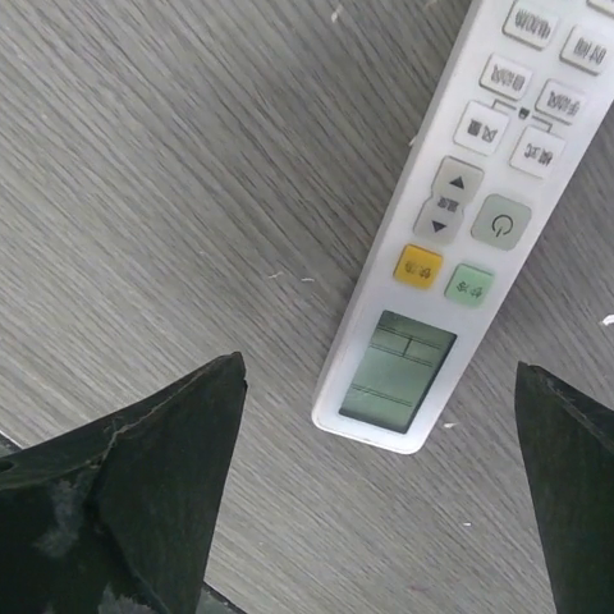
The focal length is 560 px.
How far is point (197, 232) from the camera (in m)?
0.155
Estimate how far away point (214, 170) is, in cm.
14.7
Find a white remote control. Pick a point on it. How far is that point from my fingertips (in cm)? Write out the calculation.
Where the fingertips would meet: pixel (376, 371), depth ≈ 14.9 cm
White remote control: pixel (482, 192), depth ≈ 12.8 cm
Ahead = object depth - fingertip depth = 12.8 - 14.9 = -2.1 cm
Right of the fingertips ≈ 2.5 cm
Down from the fingertips ≈ -4.4 cm
Distance = √(ahead² + right² + down²) = √((-2.1)² + 2.5² + (-4.4)²) = 5.5 cm
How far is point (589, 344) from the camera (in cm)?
17.3
